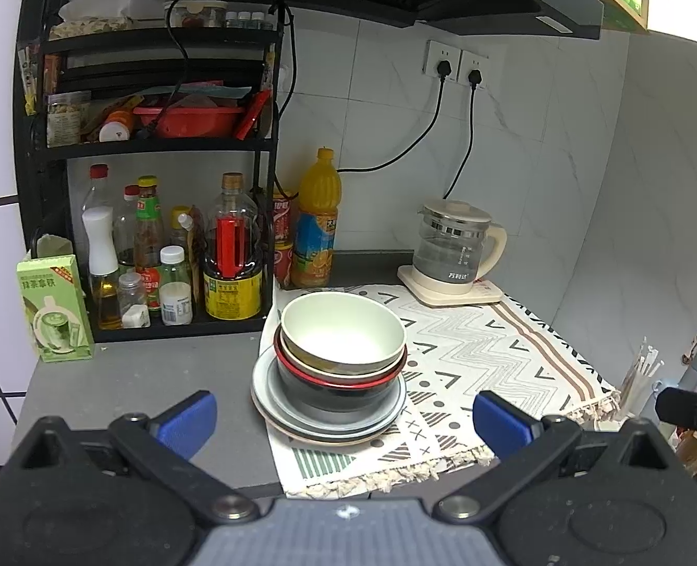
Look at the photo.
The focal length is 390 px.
| front-most of the spot at <616, 290>, the spot at <575, 391> | The spot at <575, 391> |
| the spot at <151, 315> depth | 62.7 cm |
| depth to the spot at <192, 476> | 6.6 cm |
| direct distance the spot at <338, 282>–the spot at <359, 189> | 21.1 cm |
| camera depth of the spot at <359, 189> | 84.7 cm |
| spatial distance the spot at <151, 315> to the spot at <616, 290> | 138.3 cm |
